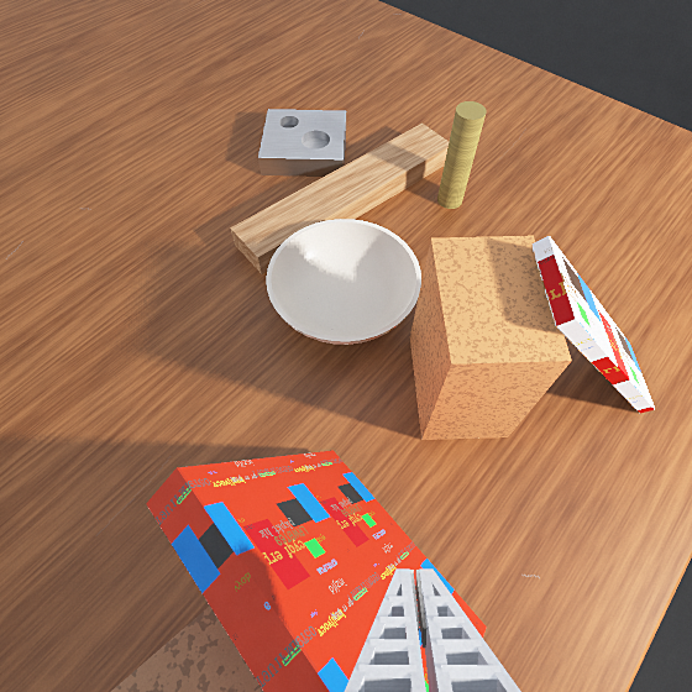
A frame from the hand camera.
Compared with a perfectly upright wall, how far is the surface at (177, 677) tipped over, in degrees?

90

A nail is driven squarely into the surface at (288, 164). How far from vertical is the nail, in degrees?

89

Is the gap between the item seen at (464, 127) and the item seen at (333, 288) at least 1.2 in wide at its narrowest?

yes

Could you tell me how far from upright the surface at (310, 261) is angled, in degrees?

47

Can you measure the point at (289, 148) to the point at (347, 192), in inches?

2.6

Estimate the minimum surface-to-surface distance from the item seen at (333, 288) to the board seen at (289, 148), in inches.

2.9

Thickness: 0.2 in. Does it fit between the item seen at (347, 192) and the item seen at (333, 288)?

yes

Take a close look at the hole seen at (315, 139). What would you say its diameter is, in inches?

0.9

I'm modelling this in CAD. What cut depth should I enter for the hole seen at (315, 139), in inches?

0.3

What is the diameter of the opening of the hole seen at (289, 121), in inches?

0.6

